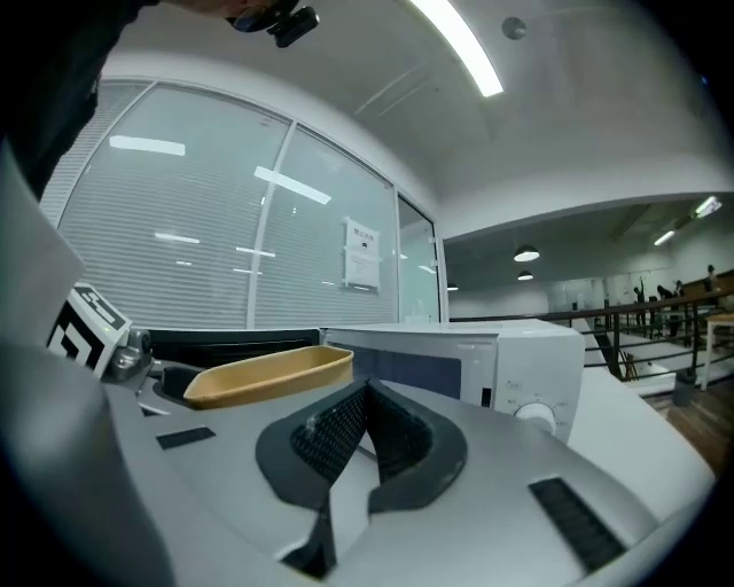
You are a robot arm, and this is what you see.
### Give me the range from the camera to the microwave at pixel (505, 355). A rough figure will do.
The estimated depth of the microwave at pixel (505, 355) from the camera is 126 millimetres.

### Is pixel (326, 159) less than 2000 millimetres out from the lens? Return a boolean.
True

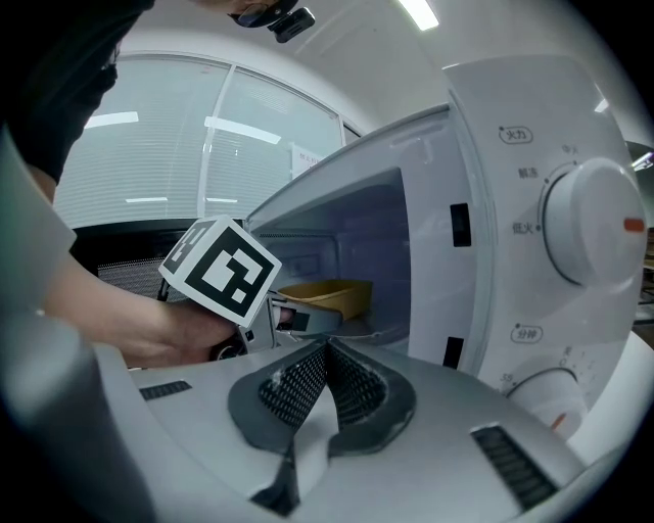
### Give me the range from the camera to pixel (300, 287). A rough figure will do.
The estimated depth of pixel (300, 287) from the camera is 281 millimetres.

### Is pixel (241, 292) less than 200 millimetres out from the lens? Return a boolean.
True

